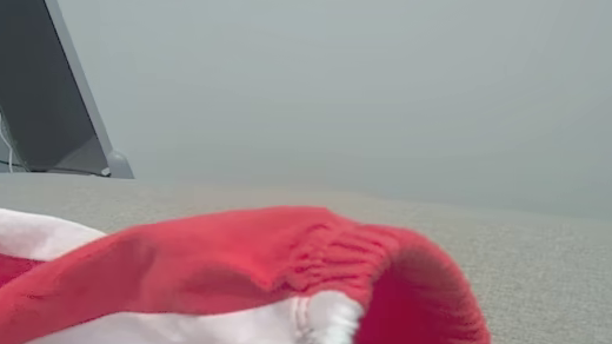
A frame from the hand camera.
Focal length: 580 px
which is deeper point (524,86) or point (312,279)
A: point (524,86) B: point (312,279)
A

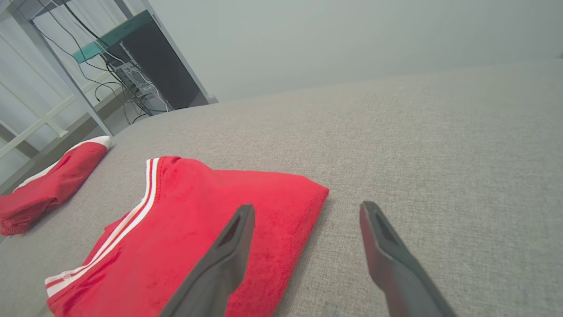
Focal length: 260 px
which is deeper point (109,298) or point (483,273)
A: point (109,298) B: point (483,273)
A

